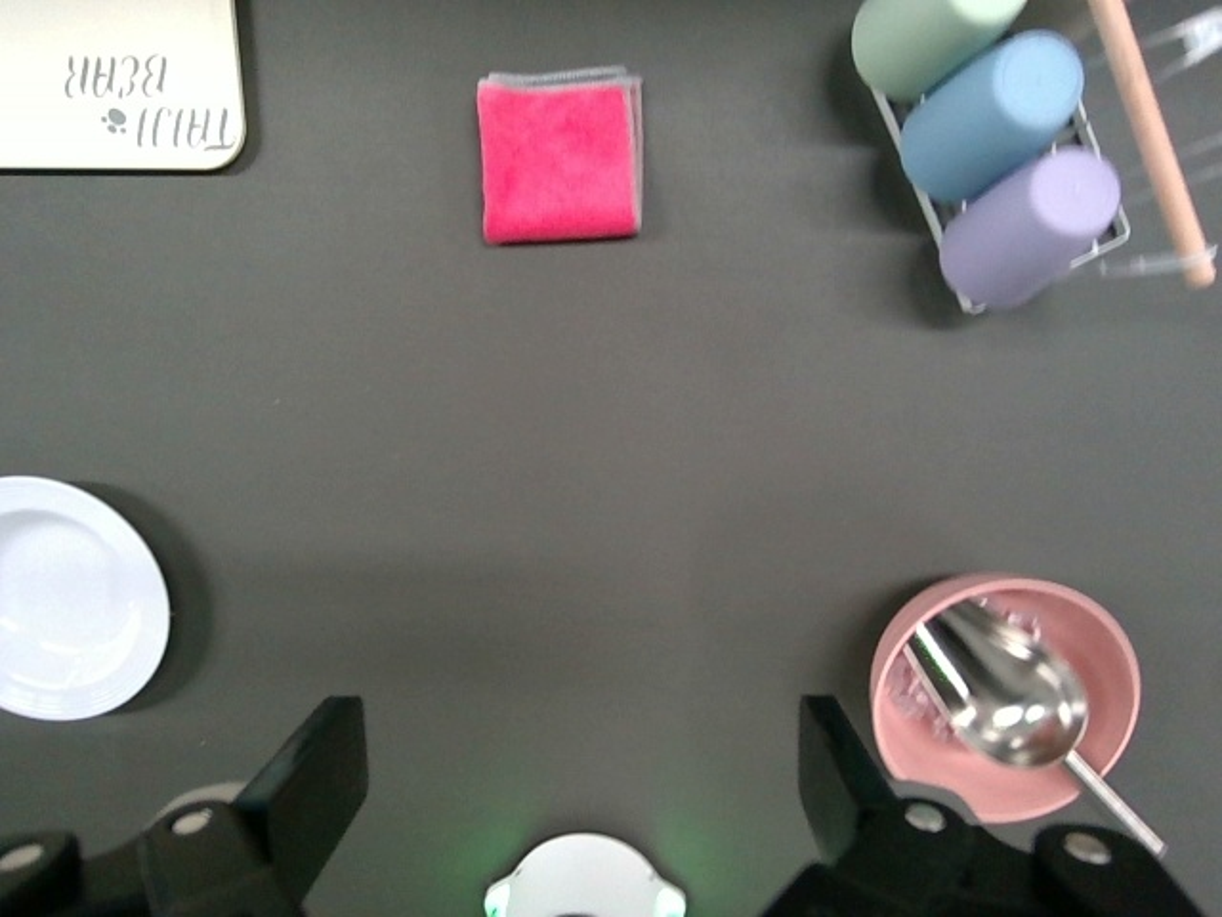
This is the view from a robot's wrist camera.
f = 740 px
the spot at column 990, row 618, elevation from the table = 1.5 inches
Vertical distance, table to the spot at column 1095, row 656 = 2.5 inches
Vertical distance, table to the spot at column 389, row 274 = 0.0 inches
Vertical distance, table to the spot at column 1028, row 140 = 5.7 inches
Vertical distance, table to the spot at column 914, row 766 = 2.2 inches
